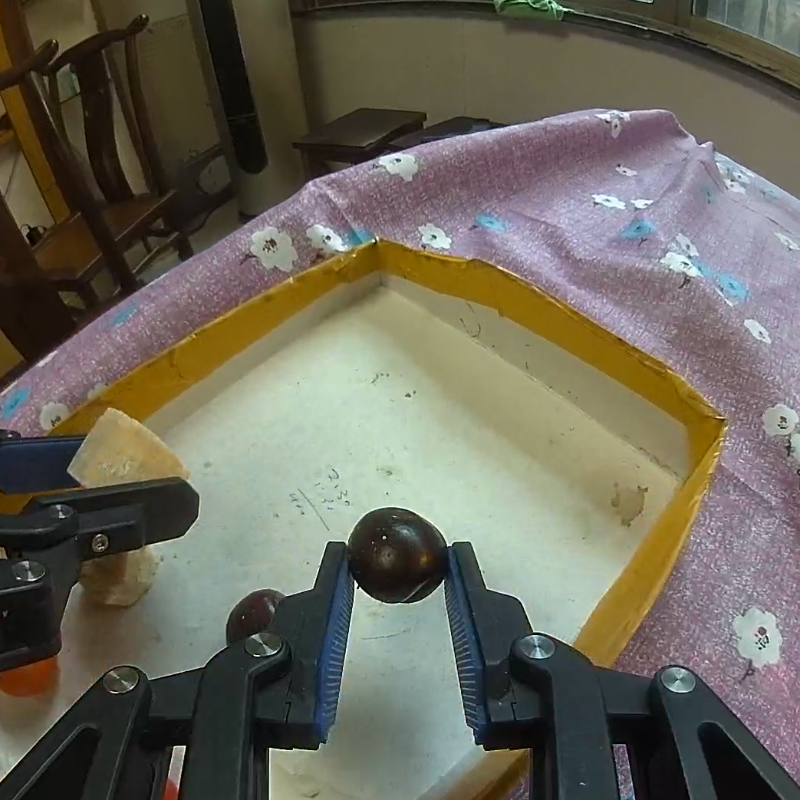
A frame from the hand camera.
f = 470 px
- In three-dimensional space, how far apart are the purple flowered tablecloth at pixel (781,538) and the dark plum at pixel (397,553)? Answer in cm.
- About 16.8 cm
- As seen in the photo, which lies farther from the camera: the dark plum or the purple flowered tablecloth?
- The purple flowered tablecloth
- the dark plum, width
Answer in cm.
- About 2.4 cm
